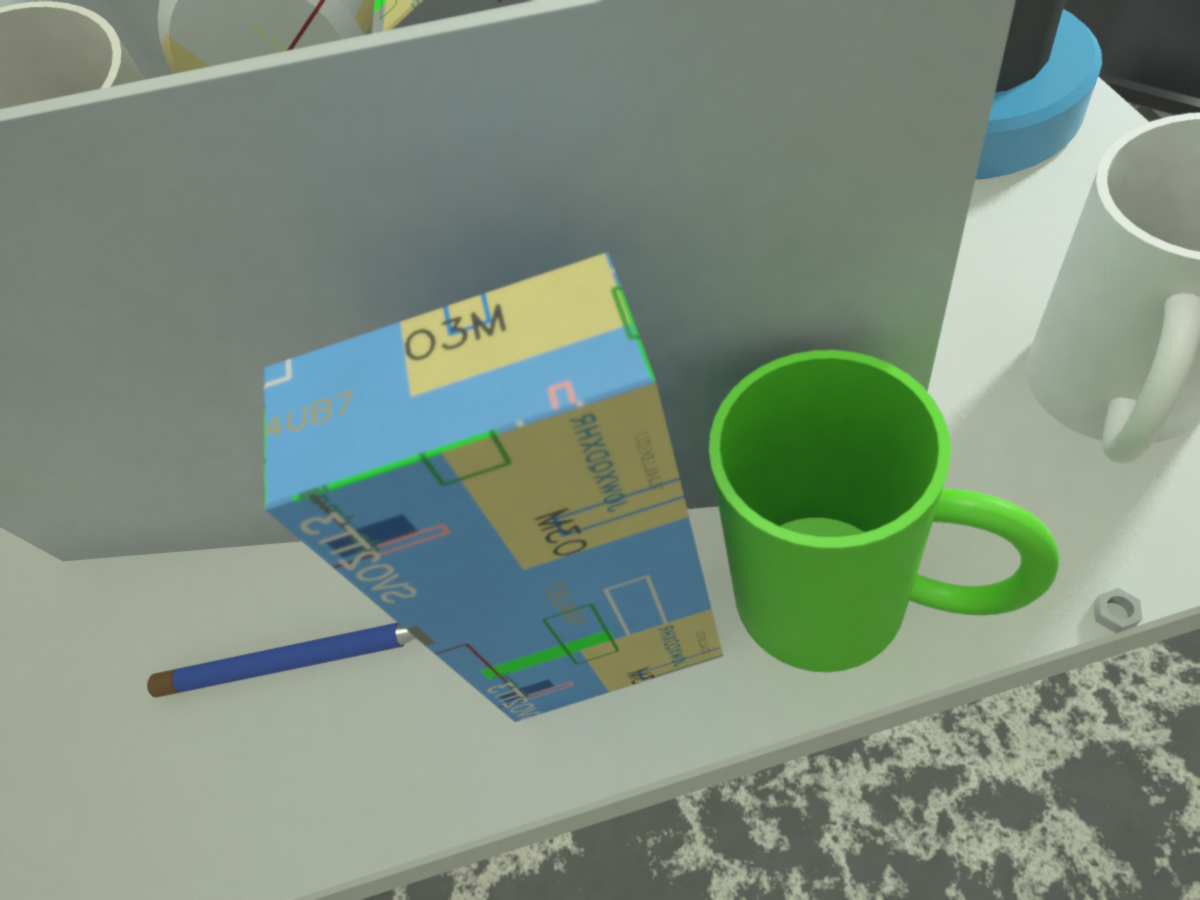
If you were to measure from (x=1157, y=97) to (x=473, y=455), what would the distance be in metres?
1.23

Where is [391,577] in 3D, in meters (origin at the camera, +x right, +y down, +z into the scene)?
(-0.052, 0.032, 0.201)

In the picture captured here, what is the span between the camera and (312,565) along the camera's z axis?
371 millimetres

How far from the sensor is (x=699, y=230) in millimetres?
215

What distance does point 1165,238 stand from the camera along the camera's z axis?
1.028ft

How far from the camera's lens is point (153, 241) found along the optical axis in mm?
221

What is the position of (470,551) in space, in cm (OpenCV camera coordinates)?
(-3.2, 2.5, 20.0)

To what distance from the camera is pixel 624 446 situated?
0.18 meters

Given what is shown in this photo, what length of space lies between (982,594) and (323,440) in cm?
21.3

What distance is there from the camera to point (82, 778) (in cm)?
33.8

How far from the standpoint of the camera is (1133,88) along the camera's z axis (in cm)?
105.0

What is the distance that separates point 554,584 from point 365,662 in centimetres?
15.2

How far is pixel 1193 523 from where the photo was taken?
0.30 meters

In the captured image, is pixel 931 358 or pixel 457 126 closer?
pixel 457 126

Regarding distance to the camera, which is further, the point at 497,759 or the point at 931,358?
the point at 497,759

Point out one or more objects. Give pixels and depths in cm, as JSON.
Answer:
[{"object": "mug", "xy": [1129, 298], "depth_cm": 26.8}]

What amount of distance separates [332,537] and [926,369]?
19.1cm

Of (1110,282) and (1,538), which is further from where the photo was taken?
(1,538)
